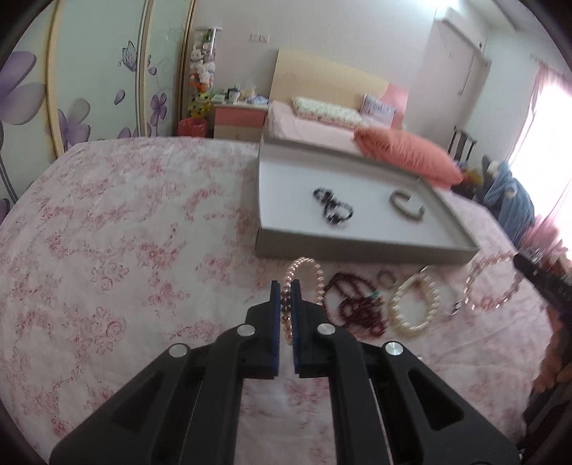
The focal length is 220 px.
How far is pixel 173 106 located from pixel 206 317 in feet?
7.05

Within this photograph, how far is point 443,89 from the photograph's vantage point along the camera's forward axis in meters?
1.76

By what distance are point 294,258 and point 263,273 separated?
0.03 m

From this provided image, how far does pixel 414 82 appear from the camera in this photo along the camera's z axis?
1.75m

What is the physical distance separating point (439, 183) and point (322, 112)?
1.06 meters

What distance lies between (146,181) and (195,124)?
5.827 ft

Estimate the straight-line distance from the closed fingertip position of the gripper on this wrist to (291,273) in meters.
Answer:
0.01

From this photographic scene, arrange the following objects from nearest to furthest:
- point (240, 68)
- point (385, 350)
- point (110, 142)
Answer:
point (385, 350), point (110, 142), point (240, 68)

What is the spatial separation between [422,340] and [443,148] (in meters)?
3.36

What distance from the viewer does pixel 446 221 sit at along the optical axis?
1.016ft

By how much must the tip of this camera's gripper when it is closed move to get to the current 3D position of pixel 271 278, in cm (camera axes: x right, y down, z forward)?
(-1.1, 0.2, 5.0)

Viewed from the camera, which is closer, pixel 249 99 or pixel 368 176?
pixel 368 176

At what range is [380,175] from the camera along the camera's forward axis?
0.37 meters

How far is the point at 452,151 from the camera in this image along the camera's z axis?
1959 millimetres

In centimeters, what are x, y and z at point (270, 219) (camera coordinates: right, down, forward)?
(-1.6, -1.5, 23.0)

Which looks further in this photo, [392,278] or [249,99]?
[249,99]

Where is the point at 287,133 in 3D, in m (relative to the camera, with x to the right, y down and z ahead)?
(0.015, -0.630, 1.290)

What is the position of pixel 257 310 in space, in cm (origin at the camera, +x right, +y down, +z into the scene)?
(-1.2, 3.2, 8.7)

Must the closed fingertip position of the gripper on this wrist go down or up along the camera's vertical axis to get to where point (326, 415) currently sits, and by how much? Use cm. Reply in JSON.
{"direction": "down", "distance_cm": 8.6}

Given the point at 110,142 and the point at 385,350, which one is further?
the point at 110,142

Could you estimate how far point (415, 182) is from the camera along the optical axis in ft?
1.25

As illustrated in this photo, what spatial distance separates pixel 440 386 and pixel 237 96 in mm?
2081

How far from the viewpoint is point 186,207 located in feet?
0.72

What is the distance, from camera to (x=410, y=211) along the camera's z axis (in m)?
0.32

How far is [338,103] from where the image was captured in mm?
1892

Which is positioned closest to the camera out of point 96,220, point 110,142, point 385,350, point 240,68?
point 385,350

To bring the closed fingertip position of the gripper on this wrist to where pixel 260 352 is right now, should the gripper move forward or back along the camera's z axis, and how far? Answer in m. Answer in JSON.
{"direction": "back", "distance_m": 0.065}
